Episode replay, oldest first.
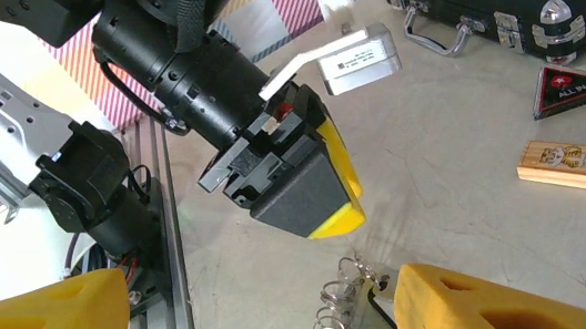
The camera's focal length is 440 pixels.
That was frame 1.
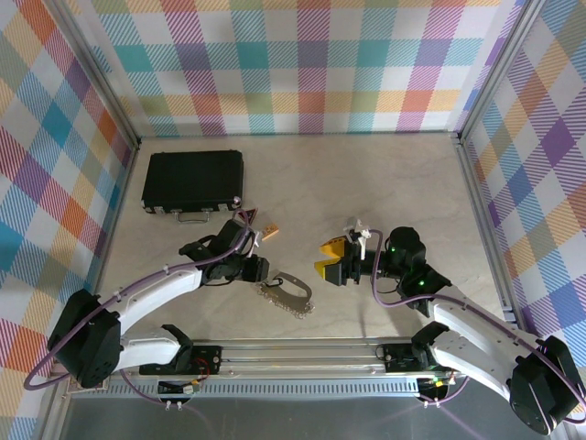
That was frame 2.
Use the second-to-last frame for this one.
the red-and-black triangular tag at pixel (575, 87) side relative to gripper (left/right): right
